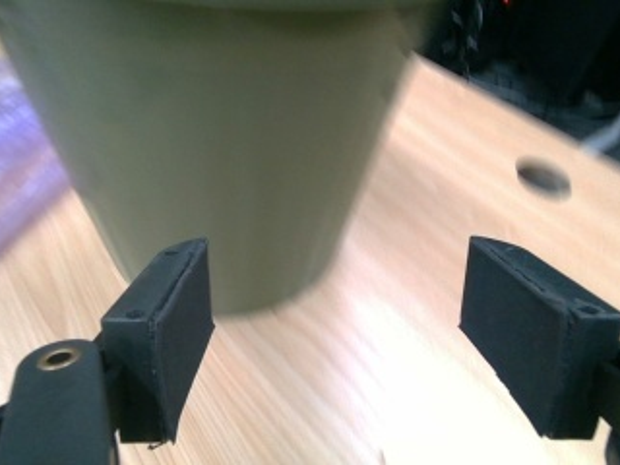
**Question:** Estimate how far from the lens pixel (225, 378) is. (in inches) Return JSON.
**Answer:** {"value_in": 9.0}

**Question:** distance camera pixel (268, 196)
(in inches) Return JSON.
**Answer:** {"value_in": 6.9}

**Question:** Say the depth of pixel (115, 161). (in inches) Return JSON.
**Answer:** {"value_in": 6.3}

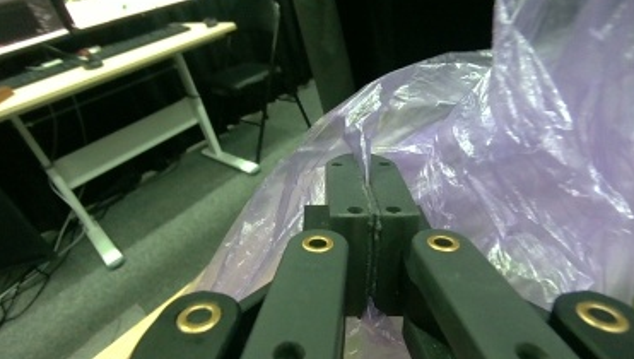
**Question:** Estimate how far from the lens pixel (199, 182) is. (in inches) Return JSON.
**Answer:** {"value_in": 79.4}

**Question:** distance camera pixel (310, 235)
(in inches) Return JSON.
**Answer:** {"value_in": 3.0}

**Question:** Say the depth of pixel (245, 35). (in inches) Return JSON.
**Answer:** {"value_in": 90.6}

